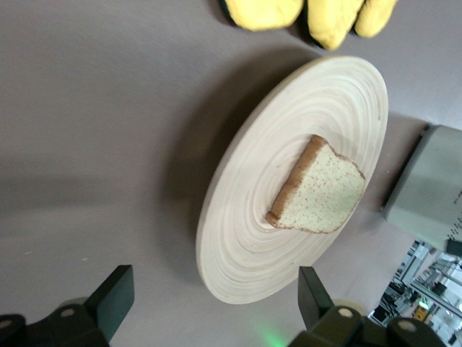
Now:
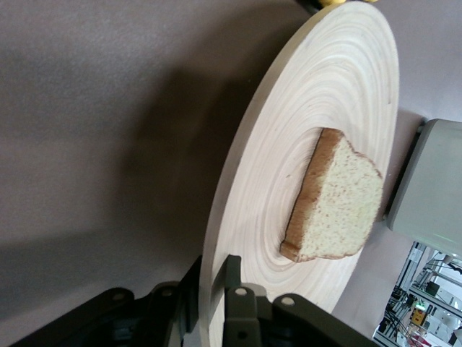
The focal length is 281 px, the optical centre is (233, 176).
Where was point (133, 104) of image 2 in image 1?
[191, 112]
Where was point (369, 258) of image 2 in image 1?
[365, 244]
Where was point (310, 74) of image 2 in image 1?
[309, 94]
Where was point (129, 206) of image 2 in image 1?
[182, 174]
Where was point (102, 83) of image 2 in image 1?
[177, 101]
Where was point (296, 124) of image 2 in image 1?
[297, 128]
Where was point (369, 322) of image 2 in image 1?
[363, 305]
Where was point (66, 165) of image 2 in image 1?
[152, 147]
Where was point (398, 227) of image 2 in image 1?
[392, 219]
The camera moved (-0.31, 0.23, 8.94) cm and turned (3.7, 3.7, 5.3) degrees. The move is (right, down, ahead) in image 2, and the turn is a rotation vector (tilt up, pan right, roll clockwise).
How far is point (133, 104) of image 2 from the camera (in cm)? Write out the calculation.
Match in image 1: (191, 112)
Lens distortion: small
Corrected for the turn = (191, 112) rotated by (-3.7, -3.7, -5.3) degrees = (168, 135)
Shift in x = 168 - 133 = 35 px
Pixels from centre = 168 - 233 = -65 px
Depth = (focal length * move right - pixels from centre * move ahead) / shift = (281 * (-0.31) - (-65) * 8.94) / 35 = (-87.11 - (-581.1)) / 35 = 493.99 / 35 = 14.1 cm
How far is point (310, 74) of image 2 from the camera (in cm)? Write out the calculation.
Match in image 1: (309, 94)
Lens distortion: small
Corrected for the turn = (309, 94) rotated by (-3.7, -3.7, -5.3) degrees = (282, 109)
Shift in y = 109 - 74 = 35 px
Pixels from centre = 109 - 176 = -67 px
Depth = (focal length * move down - pixels from centre * move ahead) / shift = (281 * 0.23 - (-67) * 8.94) / 35 = (64.63 - (-598.98)) / 35 = 663.61 / 35 = 19.0 cm
